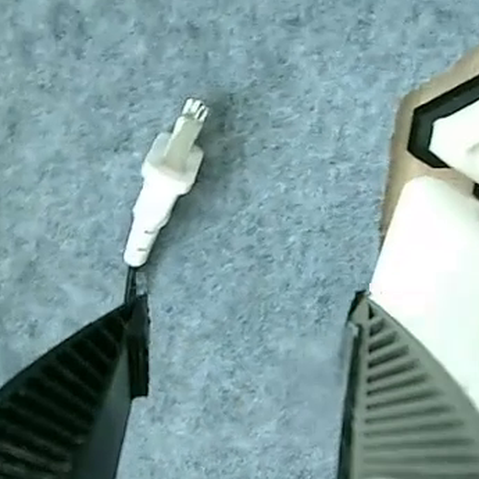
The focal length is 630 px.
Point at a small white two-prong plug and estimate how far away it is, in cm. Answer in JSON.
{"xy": [165, 179], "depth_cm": 16.8}
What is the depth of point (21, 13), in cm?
16.9
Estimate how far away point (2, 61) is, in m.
0.174
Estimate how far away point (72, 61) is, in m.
0.174
